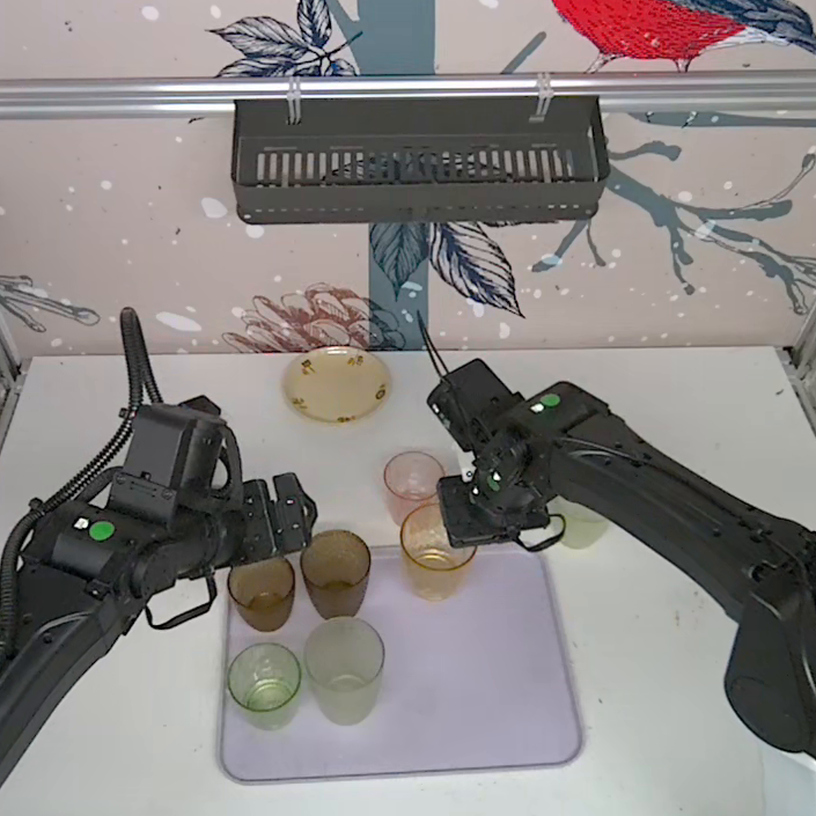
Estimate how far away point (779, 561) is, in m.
0.524
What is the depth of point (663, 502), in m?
0.580
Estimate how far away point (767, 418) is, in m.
1.168
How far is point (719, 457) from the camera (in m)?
1.120
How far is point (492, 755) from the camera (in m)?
0.859
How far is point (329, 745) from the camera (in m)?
0.876
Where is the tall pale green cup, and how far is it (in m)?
(345, 671), 0.907 m
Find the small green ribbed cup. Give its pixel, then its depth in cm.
(264, 680), 90.5 cm
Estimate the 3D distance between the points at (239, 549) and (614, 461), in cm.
30.4
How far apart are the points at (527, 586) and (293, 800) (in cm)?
35.4
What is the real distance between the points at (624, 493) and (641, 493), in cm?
1.2
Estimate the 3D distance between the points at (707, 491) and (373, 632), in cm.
37.6
